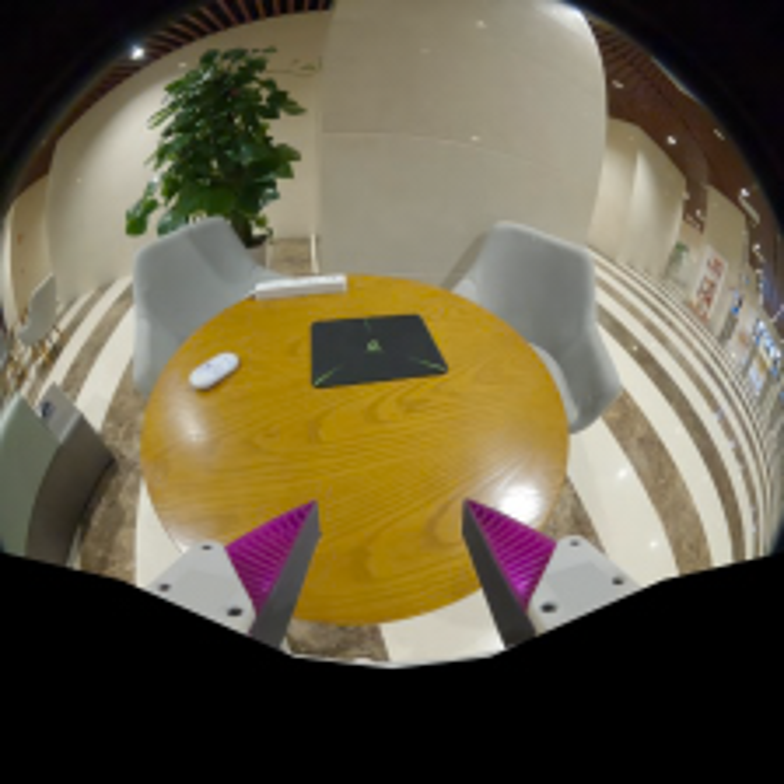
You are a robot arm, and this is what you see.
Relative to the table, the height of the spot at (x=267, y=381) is zero centimetres.
